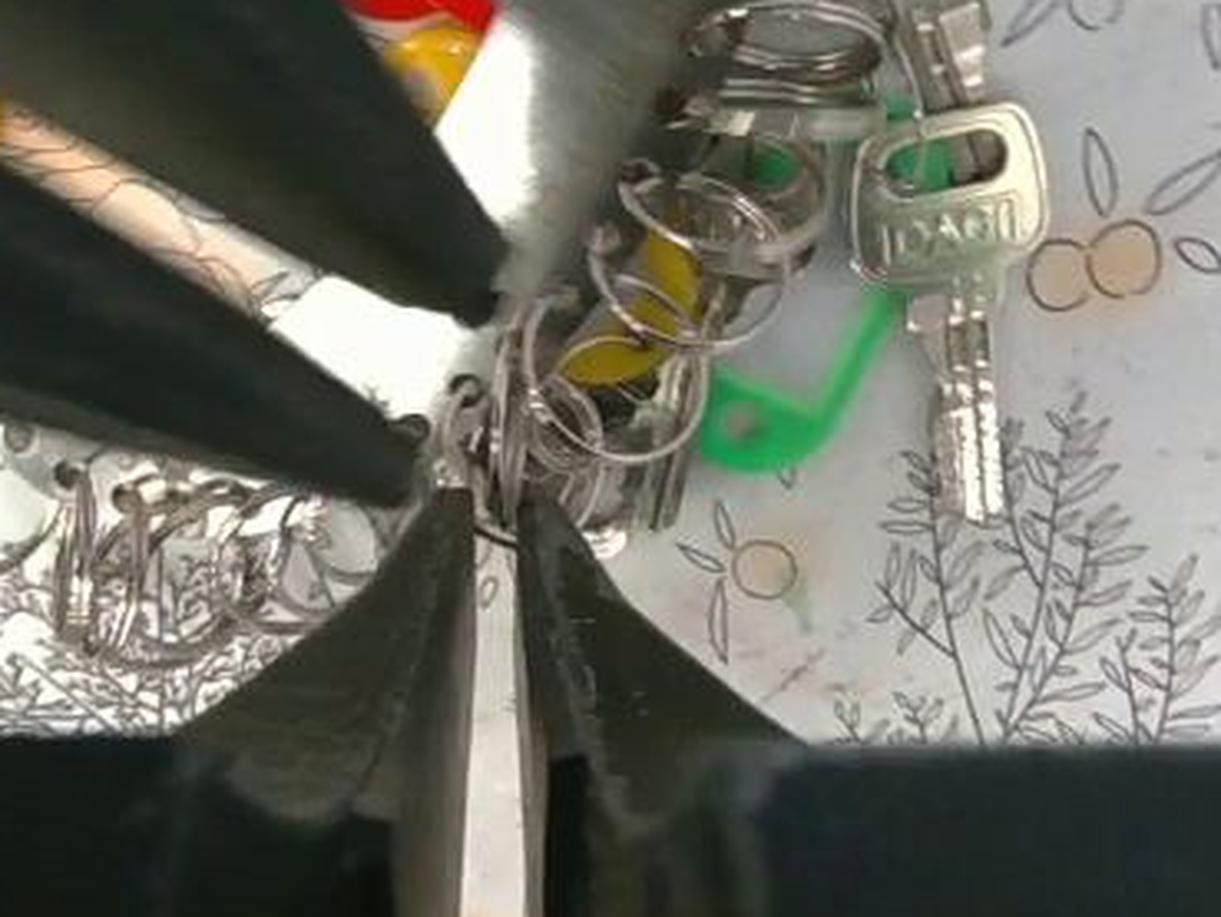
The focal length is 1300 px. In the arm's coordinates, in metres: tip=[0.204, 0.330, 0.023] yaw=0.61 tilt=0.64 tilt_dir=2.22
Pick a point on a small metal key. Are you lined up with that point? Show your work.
Small metal key: pixel (941, 246)
Spot straight below the gripper: (499, 490)
Offset right in the image ≈ 0.054 m
Offset up in the image ≈ 0.030 m
Image right, in the arm's axes = (cos(yaw), sin(yaw)) = (cos(0.61), sin(0.61)) = (0.820, 0.573)
Image up, in the arm's axes = (-sin(yaw), cos(yaw)) = (-0.573, 0.820)
Move = offset right × image right + offset up × image up = 0.054 × (0.820, 0.573) + 0.030 × (-0.573, 0.820) = (0.027, 0.056) m
Target = tip + move = (0.204, 0.330) + (0.027, 0.056) = (0.231, 0.386) m
Length of the move = √(0.027² + 0.056²) = 0.062 m
Lined up (within 0.02 m)? 0.062 ≥ 0.02, so no
